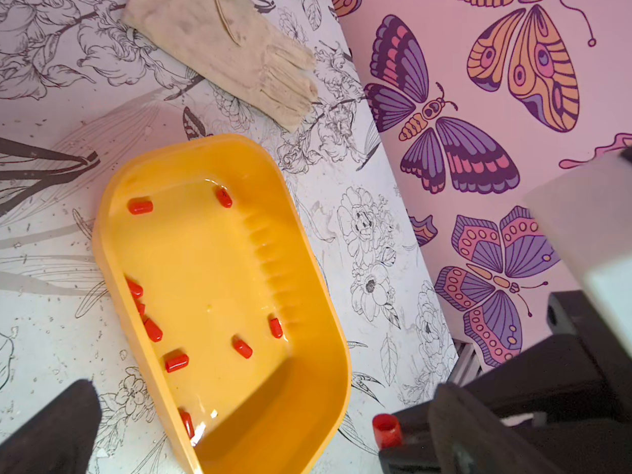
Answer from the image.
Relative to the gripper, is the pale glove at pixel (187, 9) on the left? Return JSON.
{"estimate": true}

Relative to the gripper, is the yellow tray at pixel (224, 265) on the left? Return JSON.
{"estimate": true}

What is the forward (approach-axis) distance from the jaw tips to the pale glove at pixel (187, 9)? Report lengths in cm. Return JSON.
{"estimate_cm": 35.1}

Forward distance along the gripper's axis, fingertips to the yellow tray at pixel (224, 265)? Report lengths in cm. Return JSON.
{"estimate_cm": 20.3}

